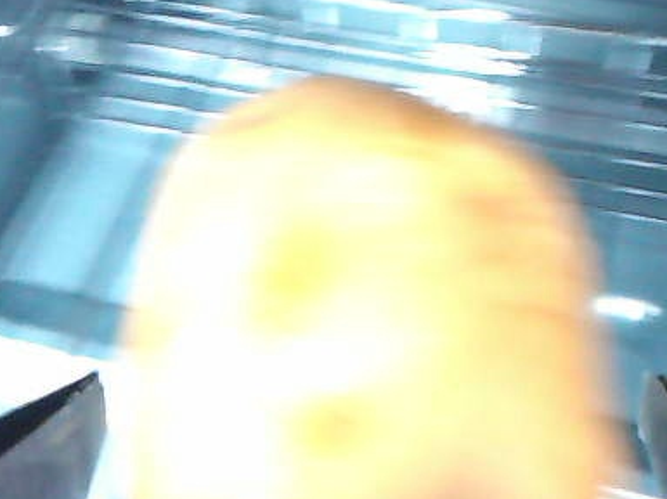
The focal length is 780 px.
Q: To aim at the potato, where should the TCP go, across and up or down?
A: 0.1 inches to the left, then 1.2 inches up
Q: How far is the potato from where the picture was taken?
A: 3.3 inches
